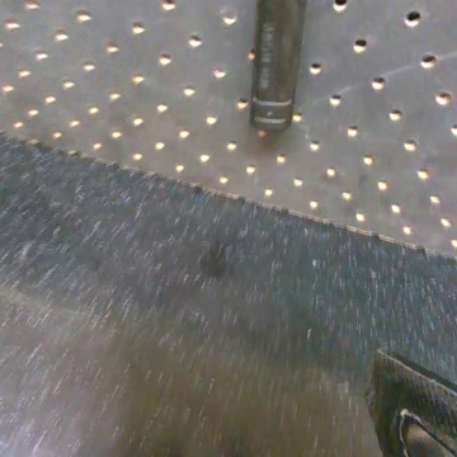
1. Depth of the perforated pegboard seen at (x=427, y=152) from the viewer? A rough figure will do. Don't use digits.
Nineteen centimetres
2. Which way is the perforated pegboard from the gripper, left or right?
Right
